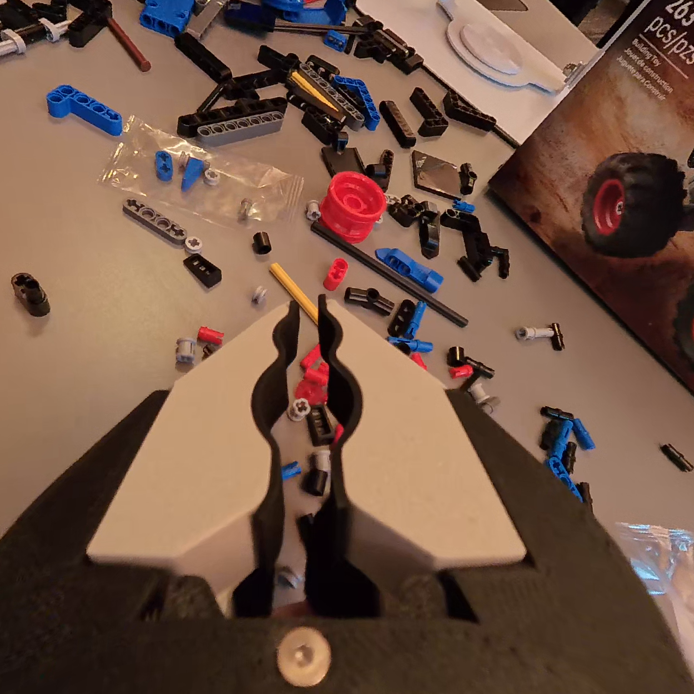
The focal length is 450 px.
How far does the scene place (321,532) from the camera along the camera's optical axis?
161mm

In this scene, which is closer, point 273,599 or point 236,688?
point 236,688

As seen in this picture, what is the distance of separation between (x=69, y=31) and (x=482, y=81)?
0.302 metres

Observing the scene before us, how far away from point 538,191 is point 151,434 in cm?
27.5

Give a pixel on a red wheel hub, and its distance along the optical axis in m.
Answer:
(353,206), 0.231 m

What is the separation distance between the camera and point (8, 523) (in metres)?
0.125

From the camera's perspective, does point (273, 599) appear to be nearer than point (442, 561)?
No

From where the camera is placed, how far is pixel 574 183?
26.8cm

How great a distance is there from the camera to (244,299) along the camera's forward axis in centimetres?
19.4

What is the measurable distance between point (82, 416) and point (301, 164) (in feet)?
0.576

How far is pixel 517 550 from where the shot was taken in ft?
0.220

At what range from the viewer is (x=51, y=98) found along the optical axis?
19.4 cm

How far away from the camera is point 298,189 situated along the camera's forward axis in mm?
233

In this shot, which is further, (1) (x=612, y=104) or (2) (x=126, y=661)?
(1) (x=612, y=104)

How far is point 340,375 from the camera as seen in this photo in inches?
4.06

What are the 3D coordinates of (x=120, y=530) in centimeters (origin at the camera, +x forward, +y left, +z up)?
(6.4, 3.4, -2.7)

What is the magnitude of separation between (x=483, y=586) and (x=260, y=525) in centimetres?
3.3

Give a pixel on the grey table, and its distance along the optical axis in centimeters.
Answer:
(6, 362), 14.3 centimeters

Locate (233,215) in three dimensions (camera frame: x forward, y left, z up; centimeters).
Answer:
(21.3, 5.7, 6.4)
